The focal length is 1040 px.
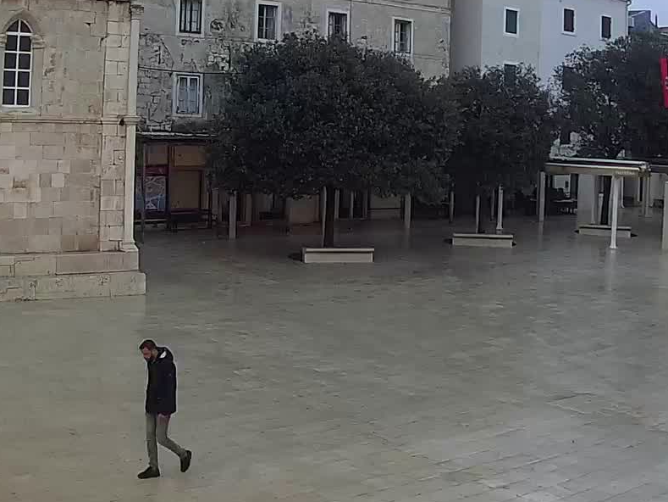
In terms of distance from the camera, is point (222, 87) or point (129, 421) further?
point (222, 87)

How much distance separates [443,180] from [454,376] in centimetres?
1658

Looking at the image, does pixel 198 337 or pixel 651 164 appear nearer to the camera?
pixel 198 337

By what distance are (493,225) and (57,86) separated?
2176 centimetres

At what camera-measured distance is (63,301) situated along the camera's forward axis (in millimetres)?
20978

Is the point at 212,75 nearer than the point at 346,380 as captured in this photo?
No

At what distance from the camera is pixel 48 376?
1488cm

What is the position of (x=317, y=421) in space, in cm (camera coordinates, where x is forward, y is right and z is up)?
(1287, -18, -206)

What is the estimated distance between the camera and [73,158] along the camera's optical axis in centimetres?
2158

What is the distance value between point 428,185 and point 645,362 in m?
12.8

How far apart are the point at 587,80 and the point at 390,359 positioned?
2758 centimetres

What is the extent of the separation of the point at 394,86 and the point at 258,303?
902cm

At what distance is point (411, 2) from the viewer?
40269mm

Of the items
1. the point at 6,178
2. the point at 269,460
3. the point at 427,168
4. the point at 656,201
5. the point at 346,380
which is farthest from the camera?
the point at 656,201

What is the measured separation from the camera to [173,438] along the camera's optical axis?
12.2 metres

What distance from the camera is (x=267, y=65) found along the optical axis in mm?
27939

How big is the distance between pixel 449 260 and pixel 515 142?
18.7ft

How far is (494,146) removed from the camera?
32554 mm

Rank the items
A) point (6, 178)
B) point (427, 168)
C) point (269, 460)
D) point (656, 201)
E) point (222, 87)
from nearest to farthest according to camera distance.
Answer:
point (269, 460)
point (6, 178)
point (427, 168)
point (222, 87)
point (656, 201)

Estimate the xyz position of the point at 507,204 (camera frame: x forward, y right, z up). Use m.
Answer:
(44.30, 7.46, 1.98)

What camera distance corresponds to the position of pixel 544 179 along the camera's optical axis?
43099 mm

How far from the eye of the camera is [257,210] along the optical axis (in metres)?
37.9

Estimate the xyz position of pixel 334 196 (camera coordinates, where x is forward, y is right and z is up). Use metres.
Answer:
(29.79, 0.05, 1.57)
